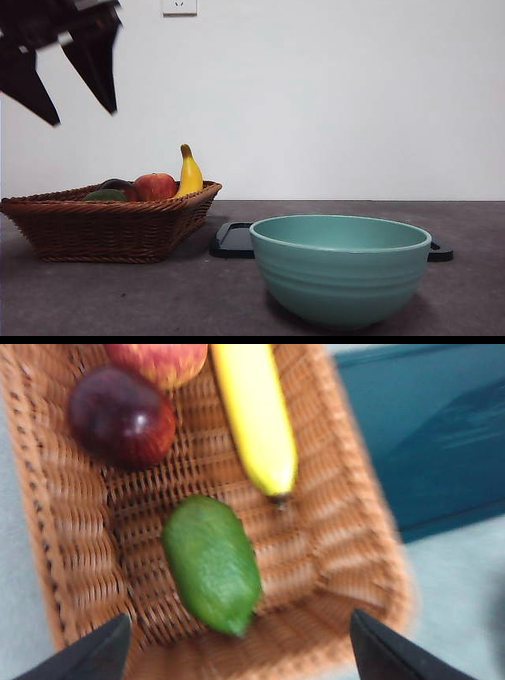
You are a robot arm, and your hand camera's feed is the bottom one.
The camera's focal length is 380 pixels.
<question>40 millimeters forward along the gripper axis — would that still leave it short of the avocado at x=212, y=566?
1. Yes 2. No</question>
<answer>1</answer>
<question>Required end-effector translation to the banana at x=253, y=411?
1. right 6 millimeters, up 56 millimeters, forward 159 millimeters 2. right 6 millimeters, down 56 millimeters, forward 159 millimeters</question>
<answer>1</answer>
<question>What forward advance puts the fingertips level with the red apple at x=155, y=347?
1. 243 millimeters 2. 637 millimeters 3. 150 millimeters 4. 393 millimeters</question>
<answer>3</answer>
<question>Robot, how far are your fingertips from the wicker basket at x=50, y=539?
1. 134 millimeters 2. 61 millimeters</question>
<answer>1</answer>
<question>Relative move from jaws to the dark red-purple fruit at x=121, y=415?
1. right 69 millimeters, up 55 millimeters, forward 122 millimeters 2. right 69 millimeters, down 55 millimeters, forward 122 millimeters 3. left 69 millimeters, up 55 millimeters, forward 122 millimeters 4. left 69 millimeters, down 55 millimeters, forward 122 millimeters</question>
<answer>3</answer>
<question>what's the in-plane offset to the red apple at x=155, y=347 from the tool tip's line
1. right 53 millimeters, up 93 millimeters 2. left 53 millimeters, up 93 millimeters 3. left 53 millimeters, down 93 millimeters 4. right 53 millimeters, down 93 millimeters</question>
<answer>2</answer>
<question>left or right of the gripper, the avocado at x=212, y=566?
1. left 2. right</question>
<answer>1</answer>
